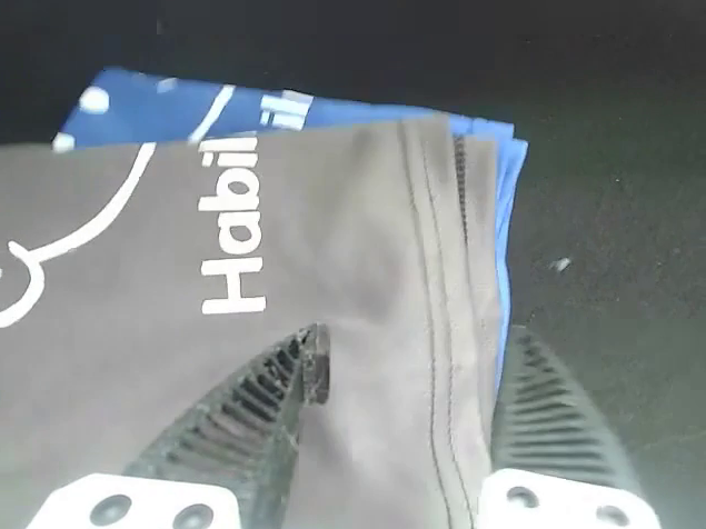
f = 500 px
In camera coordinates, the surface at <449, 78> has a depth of 30.2 centimetres.
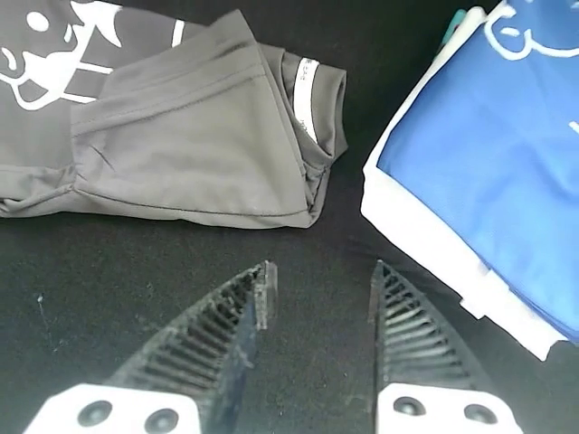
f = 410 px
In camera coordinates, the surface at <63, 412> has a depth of 7.2 centimetres.
